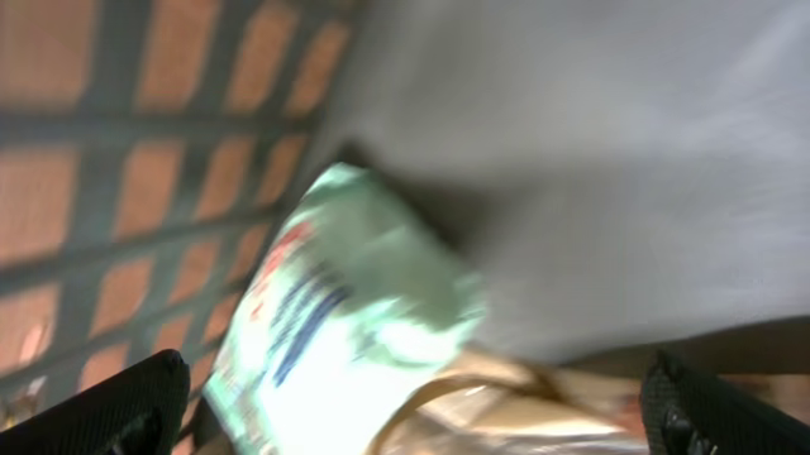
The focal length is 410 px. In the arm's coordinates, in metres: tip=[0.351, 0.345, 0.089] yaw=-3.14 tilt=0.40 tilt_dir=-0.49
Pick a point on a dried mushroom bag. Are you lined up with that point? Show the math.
Dried mushroom bag: at (358, 315)
Spot straight below the gripper: (463, 278)
Error right in the image ~ -0.025 m
Error up in the image ~ -0.004 m
Image right, in the arm's axes = (cos(yaw), sin(yaw)) = (cos(-3.14), sin(-3.14)) = (-1.000, -0.002)
Image up, in the arm's axes = (-sin(yaw), cos(yaw)) = (0.002, -1.000)
Move = error right * image right + error up * image up = -0.025 * (-1.000, -0.002) + (-0.004) * (0.002, -1.000) = (0.025, 0.004) m
Target = tip + move = (0.351, 0.345) + (0.025, 0.004) = (0.376, 0.349) m
Length of the move = sqrt(0.025**2 + 0.004**2) = 0.025 m
Lined up (within 0.02 m)? 0.025 >= 0.02, so no
